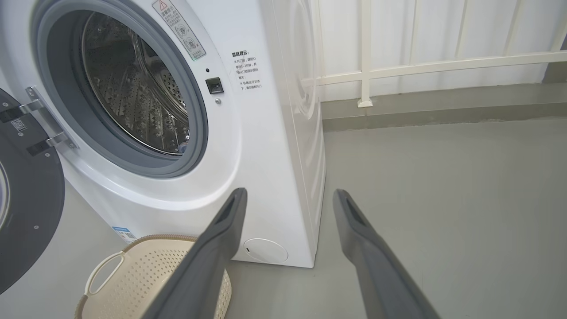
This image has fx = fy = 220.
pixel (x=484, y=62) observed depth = 847 mm.
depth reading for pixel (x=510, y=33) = 778 mm.
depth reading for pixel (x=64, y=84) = 397 mm.
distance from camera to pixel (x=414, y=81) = 1002 mm.
